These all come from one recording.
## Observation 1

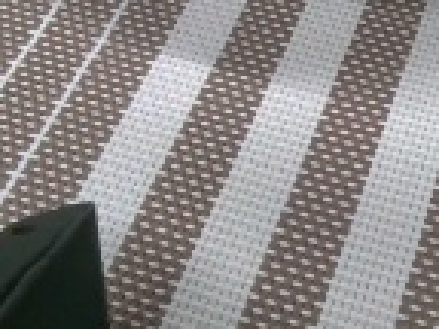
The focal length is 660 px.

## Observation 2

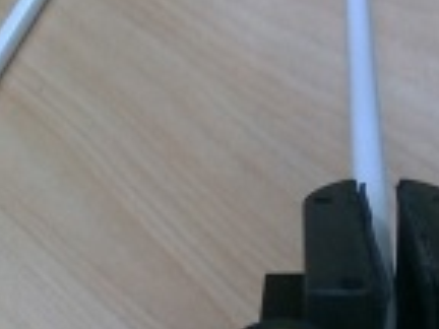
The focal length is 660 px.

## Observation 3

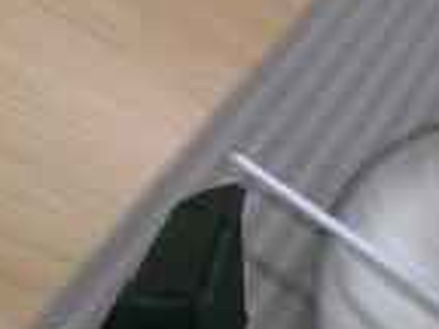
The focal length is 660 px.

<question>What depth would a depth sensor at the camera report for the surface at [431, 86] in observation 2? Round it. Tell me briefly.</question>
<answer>Its depth is about 18cm.</answer>
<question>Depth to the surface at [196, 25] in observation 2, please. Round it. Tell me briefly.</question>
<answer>Estimated at 20cm.</answer>
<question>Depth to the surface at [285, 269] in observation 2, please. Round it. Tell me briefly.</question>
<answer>I'd say 17cm.</answer>
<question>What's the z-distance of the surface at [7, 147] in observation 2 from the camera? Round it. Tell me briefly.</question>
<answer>It's 20cm away.</answer>
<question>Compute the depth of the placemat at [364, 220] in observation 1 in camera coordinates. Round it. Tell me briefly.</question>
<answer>Approximately 11cm.</answer>
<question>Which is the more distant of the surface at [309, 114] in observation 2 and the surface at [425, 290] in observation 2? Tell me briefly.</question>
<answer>The surface at [309, 114] in observation 2 is further.</answer>
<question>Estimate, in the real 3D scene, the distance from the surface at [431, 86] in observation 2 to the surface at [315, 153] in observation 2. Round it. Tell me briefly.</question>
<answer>Estimated: 4cm.</answer>
